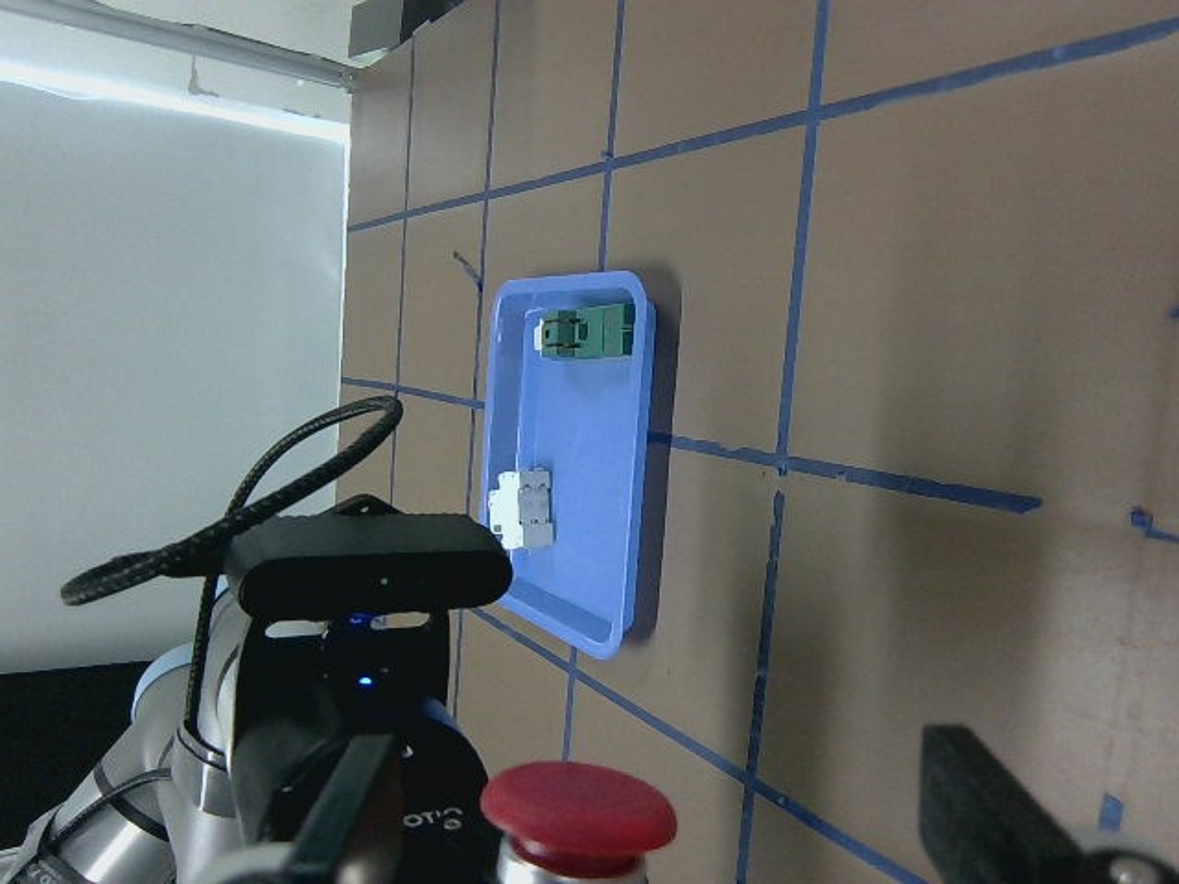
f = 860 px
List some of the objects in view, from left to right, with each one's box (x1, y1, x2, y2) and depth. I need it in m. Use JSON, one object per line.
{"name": "blue plastic tray", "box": [483, 271, 654, 659], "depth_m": 0.809}
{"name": "white plastic connector", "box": [488, 470, 554, 551], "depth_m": 0.839}

